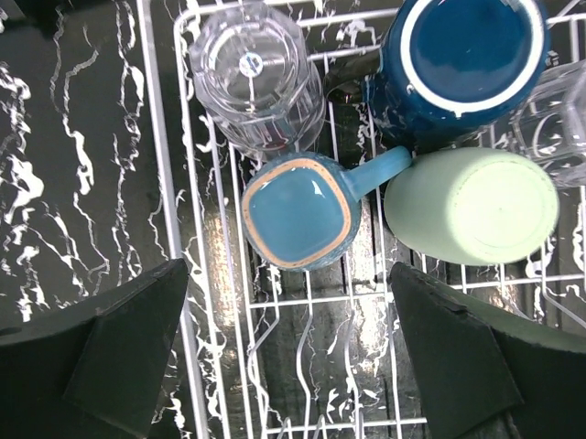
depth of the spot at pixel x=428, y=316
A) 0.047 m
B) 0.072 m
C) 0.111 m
C
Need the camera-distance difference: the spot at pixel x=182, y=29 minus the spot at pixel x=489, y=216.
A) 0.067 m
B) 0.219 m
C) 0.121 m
C
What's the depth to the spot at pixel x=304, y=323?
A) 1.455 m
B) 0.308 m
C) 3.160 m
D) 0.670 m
B
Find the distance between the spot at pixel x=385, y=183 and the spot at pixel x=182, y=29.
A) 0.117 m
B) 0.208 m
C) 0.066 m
B
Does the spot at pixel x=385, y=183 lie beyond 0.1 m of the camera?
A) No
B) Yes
B
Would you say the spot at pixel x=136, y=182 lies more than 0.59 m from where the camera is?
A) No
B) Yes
A
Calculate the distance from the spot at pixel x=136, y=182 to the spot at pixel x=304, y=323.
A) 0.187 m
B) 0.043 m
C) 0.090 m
A
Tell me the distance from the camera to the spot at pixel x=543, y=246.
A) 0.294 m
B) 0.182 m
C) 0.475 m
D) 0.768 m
A
